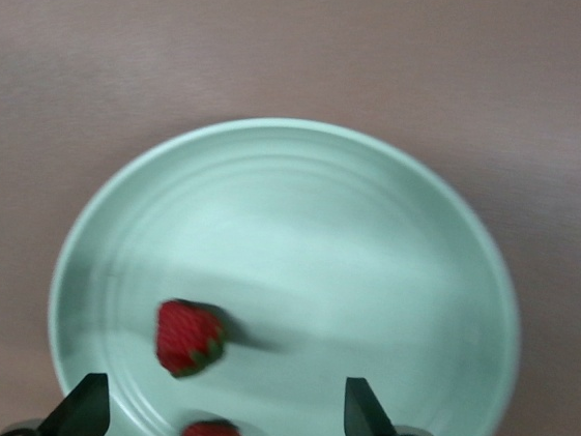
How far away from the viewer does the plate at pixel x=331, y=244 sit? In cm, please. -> 18 cm
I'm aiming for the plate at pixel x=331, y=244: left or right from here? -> right
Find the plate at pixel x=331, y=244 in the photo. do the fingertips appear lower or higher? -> lower
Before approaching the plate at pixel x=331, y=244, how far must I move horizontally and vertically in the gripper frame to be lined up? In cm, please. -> right 5 cm, up 6 cm
